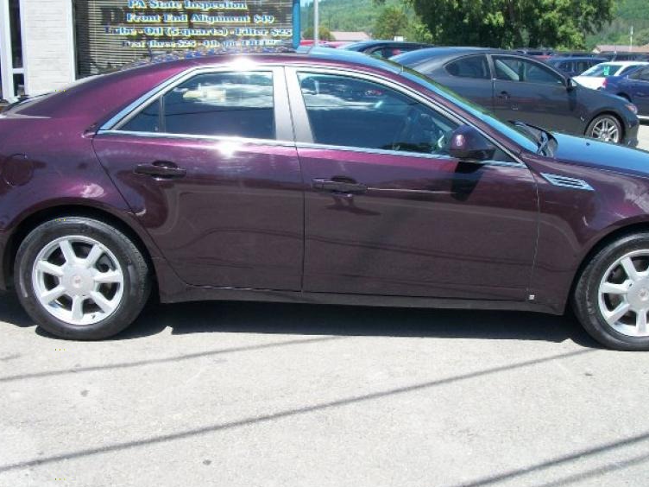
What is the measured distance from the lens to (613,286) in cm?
484

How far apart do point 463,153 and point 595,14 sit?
149ft

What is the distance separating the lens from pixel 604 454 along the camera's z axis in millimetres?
3735

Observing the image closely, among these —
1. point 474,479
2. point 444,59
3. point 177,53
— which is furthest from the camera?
point 444,59

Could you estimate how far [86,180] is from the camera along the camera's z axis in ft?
15.5

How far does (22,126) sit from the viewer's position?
4.86 metres

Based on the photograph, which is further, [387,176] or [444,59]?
[444,59]

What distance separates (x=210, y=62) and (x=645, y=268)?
2.75 metres

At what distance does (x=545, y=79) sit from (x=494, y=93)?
0.98 metres

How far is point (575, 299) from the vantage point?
4.90 meters

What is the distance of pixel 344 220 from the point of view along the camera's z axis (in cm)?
472

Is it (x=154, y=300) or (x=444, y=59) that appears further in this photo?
(x=444, y=59)

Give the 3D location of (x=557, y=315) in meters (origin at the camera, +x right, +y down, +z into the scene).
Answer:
(1.42, 0.44, 5.26)

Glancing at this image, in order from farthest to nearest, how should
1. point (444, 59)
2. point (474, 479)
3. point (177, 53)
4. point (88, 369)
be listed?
point (444, 59) → point (177, 53) → point (88, 369) → point (474, 479)

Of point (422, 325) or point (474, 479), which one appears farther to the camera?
point (422, 325)

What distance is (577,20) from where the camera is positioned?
4573 cm

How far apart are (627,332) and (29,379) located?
329cm

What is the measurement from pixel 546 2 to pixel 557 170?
41.8 meters

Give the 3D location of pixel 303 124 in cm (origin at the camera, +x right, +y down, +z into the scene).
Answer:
(-12, -66, 478)

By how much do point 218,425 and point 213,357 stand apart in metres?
0.84

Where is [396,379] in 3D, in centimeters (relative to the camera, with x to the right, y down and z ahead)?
(38, 71, 447)

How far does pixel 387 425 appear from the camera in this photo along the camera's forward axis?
13.0 ft

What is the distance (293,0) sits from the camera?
13.2 meters
